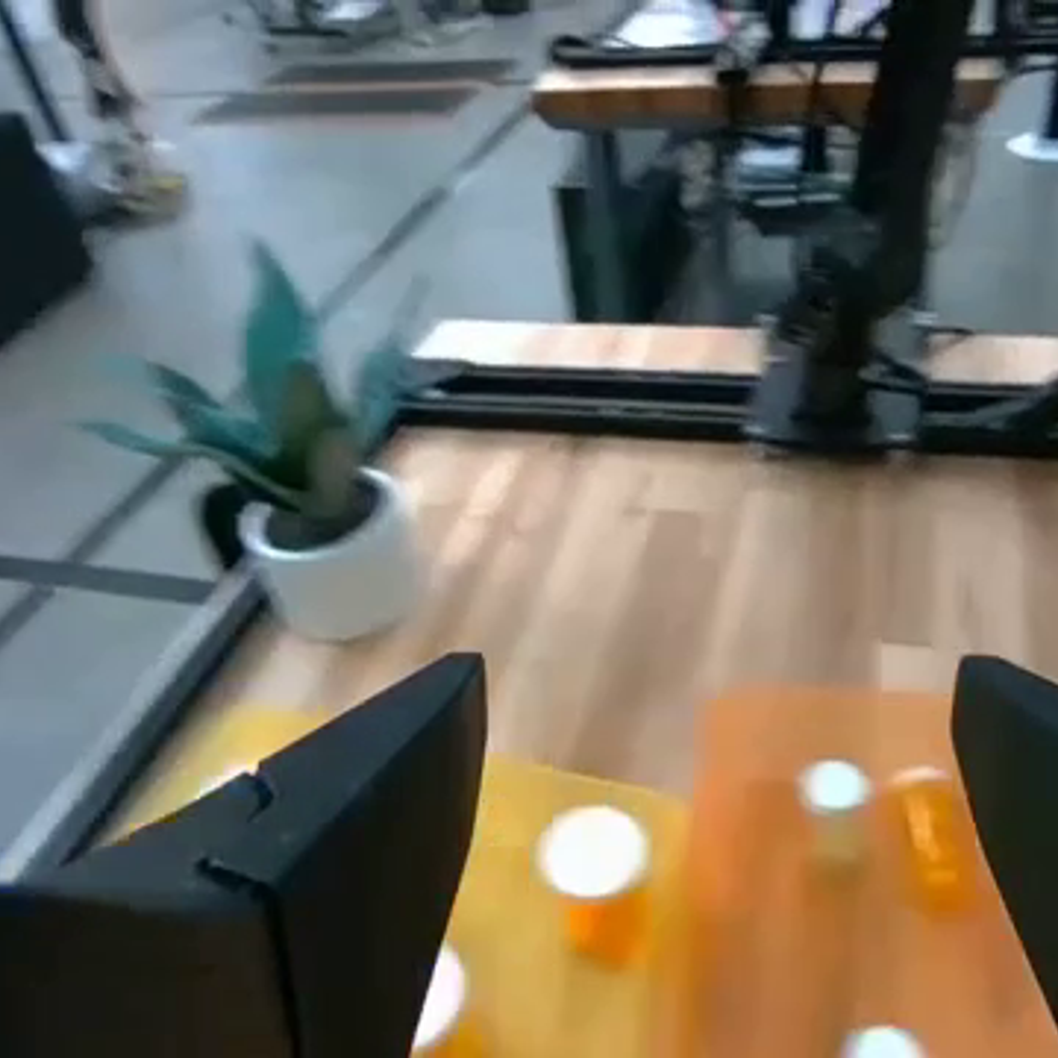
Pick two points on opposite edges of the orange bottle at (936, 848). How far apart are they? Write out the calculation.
Real size ≈ 7.0 cm
Edges: (921, 769), (948, 908)
Apparent size = √((948 − 921)² + (908 − 769)²) = 142 px
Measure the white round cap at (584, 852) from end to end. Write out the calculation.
Real size ≈ 5.0 cm
Edges: (539, 852), (648, 852)
Apparent size = 648 − 539 = 109 px
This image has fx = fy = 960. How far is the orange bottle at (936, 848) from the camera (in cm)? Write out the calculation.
Distance from the camera = focal length × real size / apparent size = 960 × 7.0 / 142 = 47.3 cm
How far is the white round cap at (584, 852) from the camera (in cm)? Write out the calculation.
Distance from the camera = focal length × real size / apparent size = 960 × 5.0 / 109 = 44.0 cm
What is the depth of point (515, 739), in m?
0.562
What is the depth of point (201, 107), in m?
5.028
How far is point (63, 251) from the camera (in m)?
3.280
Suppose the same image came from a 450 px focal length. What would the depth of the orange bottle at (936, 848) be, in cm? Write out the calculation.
Distance from the camera = focal length × real size / apparent size = 450 × 7.0 / 142 = 22.2 cm
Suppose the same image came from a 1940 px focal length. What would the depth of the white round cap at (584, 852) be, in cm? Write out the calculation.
Distance from the camera = focal length × real size / apparent size = 1940 × 5.0 / 109 = 89.0 cm
